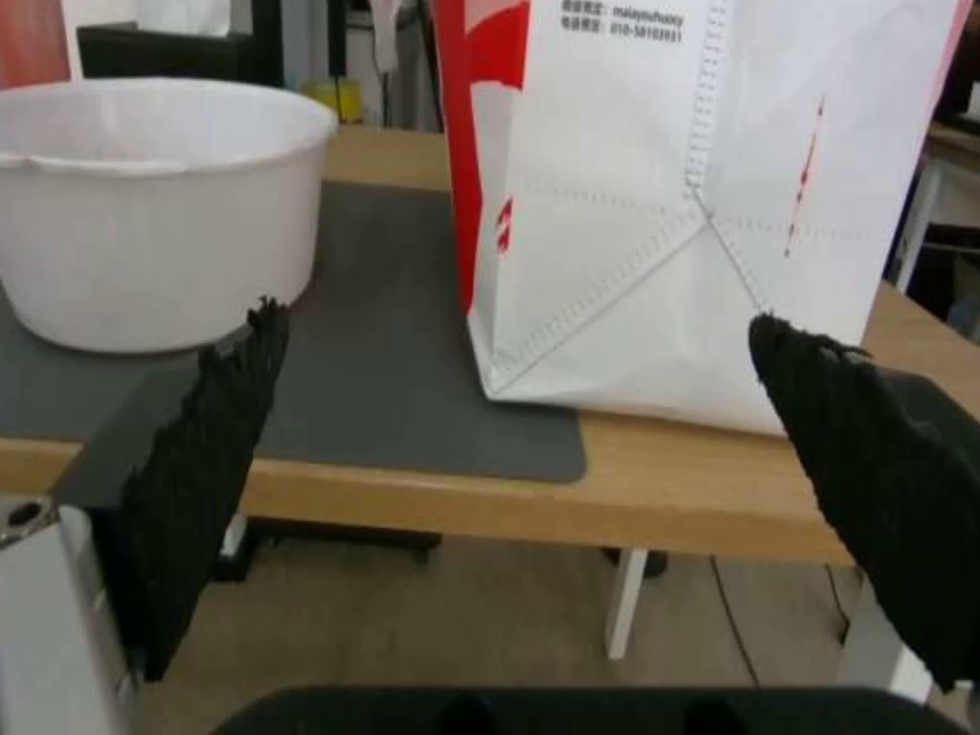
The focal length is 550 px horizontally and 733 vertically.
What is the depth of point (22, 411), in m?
0.286
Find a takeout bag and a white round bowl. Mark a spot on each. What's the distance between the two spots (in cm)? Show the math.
Takeout bag: pixel (711, 144), depth ≈ 27.0 cm
White round bowl: pixel (136, 204), depth ≈ 28.3 cm
Offset across the image ≈ 29.2 cm
Depth offset = 28.3 - 27.0 = 1.3 cm
Straight-line distance = √(offset across the image² + depth offset²) = √(29.2² + 1.3²) = 29.2 cm
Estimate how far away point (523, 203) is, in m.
0.285
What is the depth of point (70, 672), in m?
0.056
